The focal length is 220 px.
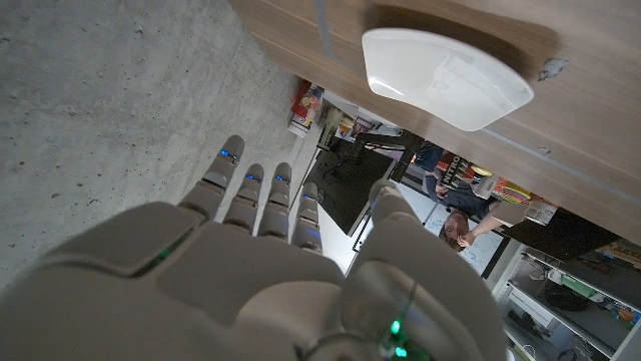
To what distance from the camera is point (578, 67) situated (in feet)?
0.675

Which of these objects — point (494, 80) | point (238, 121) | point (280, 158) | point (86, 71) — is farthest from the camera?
point (280, 158)

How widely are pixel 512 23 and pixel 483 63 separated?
34 mm

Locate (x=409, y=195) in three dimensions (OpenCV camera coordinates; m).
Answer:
(0.884, 0.080, 2.110)

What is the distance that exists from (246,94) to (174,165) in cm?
28.8

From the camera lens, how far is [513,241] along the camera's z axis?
2.101 meters

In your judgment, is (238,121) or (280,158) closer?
(238,121)

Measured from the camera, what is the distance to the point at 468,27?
0.225 m

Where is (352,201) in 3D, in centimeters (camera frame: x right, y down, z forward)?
(16.7, 6.5, 103.1)

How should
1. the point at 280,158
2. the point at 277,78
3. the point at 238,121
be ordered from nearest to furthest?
the point at 238,121 < the point at 277,78 < the point at 280,158

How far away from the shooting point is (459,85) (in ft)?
0.946

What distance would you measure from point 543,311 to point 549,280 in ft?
0.911

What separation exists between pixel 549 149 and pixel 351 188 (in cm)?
74.0

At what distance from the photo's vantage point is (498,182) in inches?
32.97

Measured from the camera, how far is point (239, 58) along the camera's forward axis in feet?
1.882

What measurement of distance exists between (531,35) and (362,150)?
2.408 feet

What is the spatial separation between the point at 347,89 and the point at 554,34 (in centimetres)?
43.7

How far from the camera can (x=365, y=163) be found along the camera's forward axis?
1.065 m

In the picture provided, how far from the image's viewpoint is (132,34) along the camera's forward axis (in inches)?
12.86

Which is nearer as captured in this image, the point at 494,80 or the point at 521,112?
the point at 494,80

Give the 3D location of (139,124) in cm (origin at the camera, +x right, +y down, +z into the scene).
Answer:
(-31.8, -10.2, 40.0)

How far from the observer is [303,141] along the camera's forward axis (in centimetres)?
166.4
